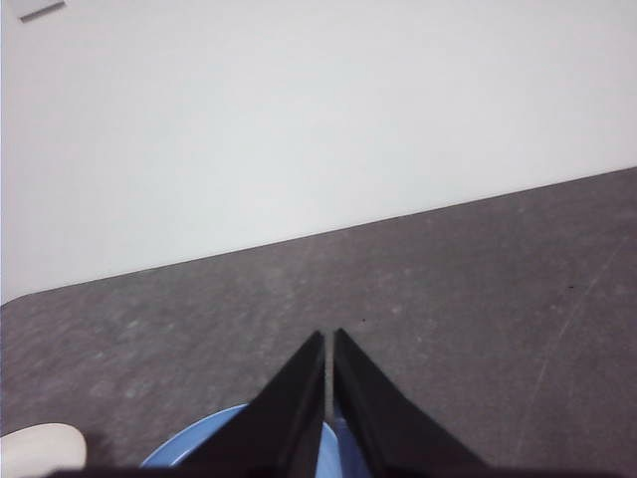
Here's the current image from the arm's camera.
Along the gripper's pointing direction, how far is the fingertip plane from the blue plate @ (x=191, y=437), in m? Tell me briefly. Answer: 0.214 m along the approach axis.
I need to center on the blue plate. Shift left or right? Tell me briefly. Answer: The blue plate? left.
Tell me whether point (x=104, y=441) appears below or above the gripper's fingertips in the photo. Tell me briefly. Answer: Point (x=104, y=441) appears below the gripper's fingertips in the photo.
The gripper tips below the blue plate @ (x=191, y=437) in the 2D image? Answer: No.
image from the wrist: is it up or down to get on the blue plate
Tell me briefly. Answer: Down, toward the blue plate.
